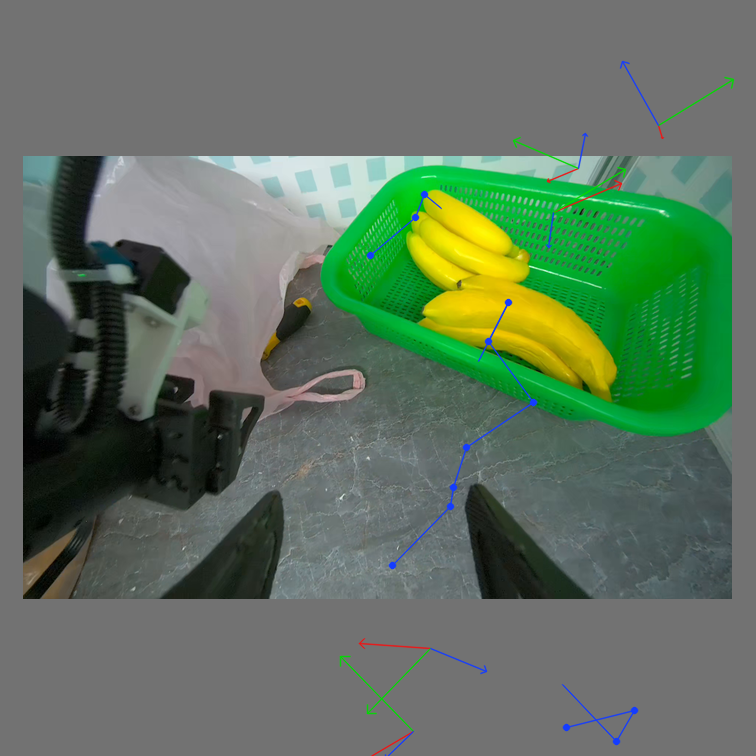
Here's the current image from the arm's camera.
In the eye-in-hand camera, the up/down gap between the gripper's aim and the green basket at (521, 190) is 5.5 inches up.
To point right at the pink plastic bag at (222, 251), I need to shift 6.0 inches to the left and 3.0 inches up.
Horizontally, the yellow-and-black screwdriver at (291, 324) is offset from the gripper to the left.
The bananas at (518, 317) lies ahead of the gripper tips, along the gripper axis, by 7.3 inches.
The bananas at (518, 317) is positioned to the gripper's right.
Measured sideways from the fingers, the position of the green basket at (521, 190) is 7.5 inches to the right.
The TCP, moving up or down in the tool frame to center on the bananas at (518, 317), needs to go 0.8 inches up.
